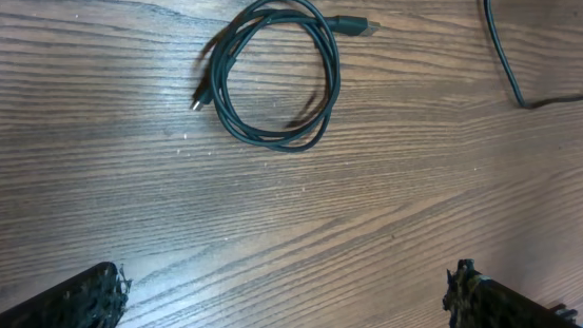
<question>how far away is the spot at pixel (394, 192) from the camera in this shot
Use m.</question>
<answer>approx. 0.308 m</answer>
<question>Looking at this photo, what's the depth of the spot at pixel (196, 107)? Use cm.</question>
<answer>approx. 21.5 cm</answer>
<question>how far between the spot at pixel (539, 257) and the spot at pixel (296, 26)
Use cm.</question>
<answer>approx. 43.3 cm</answer>
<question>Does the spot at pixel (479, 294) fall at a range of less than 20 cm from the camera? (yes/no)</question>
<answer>yes</answer>
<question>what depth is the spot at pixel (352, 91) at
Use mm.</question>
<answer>approx. 267 mm</answer>
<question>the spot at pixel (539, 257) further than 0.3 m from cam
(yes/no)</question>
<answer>yes</answer>
